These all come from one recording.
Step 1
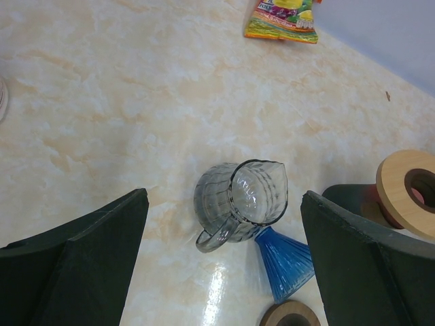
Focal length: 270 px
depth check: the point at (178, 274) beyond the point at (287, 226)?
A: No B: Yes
A
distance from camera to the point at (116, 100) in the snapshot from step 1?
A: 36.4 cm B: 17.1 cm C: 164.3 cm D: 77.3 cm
A
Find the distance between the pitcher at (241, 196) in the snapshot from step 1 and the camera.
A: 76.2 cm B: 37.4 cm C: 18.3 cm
B
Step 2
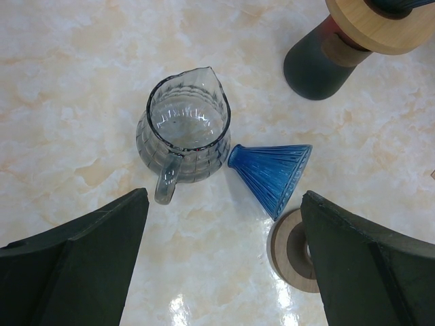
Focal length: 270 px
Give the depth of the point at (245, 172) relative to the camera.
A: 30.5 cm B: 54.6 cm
A
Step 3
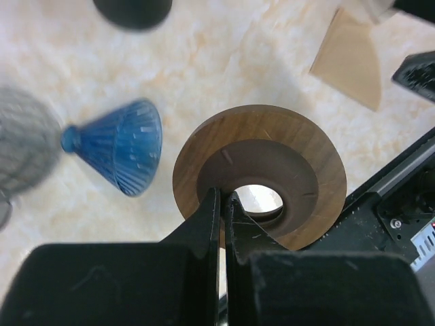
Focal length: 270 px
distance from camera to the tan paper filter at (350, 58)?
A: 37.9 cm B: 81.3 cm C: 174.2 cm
A
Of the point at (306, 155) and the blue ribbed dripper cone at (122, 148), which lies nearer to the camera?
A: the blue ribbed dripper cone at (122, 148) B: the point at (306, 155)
B
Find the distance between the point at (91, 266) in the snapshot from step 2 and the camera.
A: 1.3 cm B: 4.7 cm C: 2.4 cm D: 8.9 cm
D
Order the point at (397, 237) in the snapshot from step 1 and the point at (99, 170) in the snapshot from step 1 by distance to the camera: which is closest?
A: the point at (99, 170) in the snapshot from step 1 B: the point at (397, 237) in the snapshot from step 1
B
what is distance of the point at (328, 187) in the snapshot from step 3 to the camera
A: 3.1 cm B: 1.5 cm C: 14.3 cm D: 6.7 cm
C
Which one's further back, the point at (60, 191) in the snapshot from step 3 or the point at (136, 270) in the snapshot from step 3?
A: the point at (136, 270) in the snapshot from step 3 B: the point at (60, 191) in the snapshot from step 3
B
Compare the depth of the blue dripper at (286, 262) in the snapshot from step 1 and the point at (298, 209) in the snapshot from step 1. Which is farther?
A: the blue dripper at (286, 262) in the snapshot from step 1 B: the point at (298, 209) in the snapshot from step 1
B
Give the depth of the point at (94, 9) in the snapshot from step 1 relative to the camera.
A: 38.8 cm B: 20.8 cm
A
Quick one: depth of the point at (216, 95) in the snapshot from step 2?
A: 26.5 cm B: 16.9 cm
A
